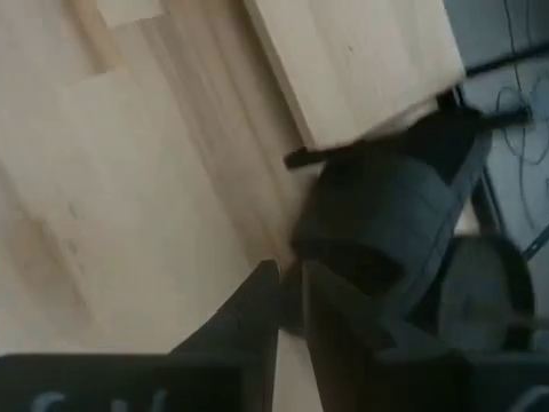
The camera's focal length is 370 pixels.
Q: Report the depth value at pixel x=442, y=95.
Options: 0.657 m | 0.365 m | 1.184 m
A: 0.365 m
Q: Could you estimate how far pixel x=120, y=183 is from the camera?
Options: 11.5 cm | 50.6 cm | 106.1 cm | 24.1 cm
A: 24.1 cm
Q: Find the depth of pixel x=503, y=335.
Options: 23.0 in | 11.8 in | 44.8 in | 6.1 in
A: 11.8 in
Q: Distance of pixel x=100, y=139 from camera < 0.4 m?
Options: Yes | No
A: Yes
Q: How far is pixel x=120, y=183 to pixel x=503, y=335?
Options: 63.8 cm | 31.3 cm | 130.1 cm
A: 31.3 cm
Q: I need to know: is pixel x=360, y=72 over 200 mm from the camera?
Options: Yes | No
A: Yes
